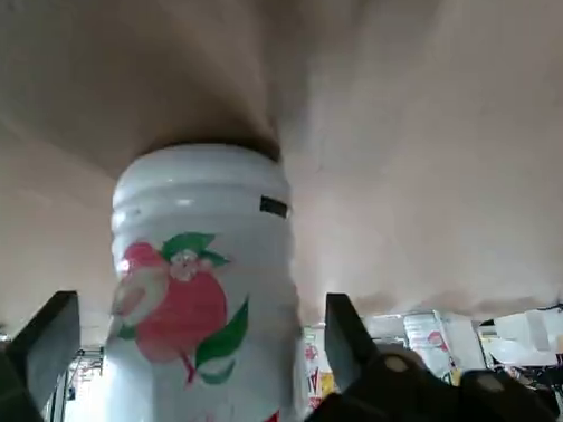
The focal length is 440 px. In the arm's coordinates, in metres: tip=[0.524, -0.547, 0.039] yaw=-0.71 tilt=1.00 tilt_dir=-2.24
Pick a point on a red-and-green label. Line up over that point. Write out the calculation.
Red-and-green label: pixel (187, 304)
Where the gripper would land: (201, 184)
Offset right in the image ≈ -0.002 m
Offset up in the image ≈ 0.041 m (as if seen from straight overhead; perspective puts the point's pixel below the landing spot)
Image right, in the arm's axes = (cos(yaw), sin(yaw)) = (cos(-0.71), sin(-0.71)) = (0.758, -0.652)
Image up, in the arm's axes = (-sin(yaw), cos(yaw)) = (0.652, 0.758)
Move = offset right × image right + offset up × image up = -0.002 × (0.758, -0.652) + 0.041 × (0.652, 0.758) = (0.025, 0.032) m
Goal = tip + move = (0.524, -0.547) + (0.025, 0.032) = (0.549, -0.515) m
Distance to move = √(0.025² + 0.032²) = 0.041 m
Lined up before moving (within 0.02 m)? 0.041 ≥ 0.02, so no
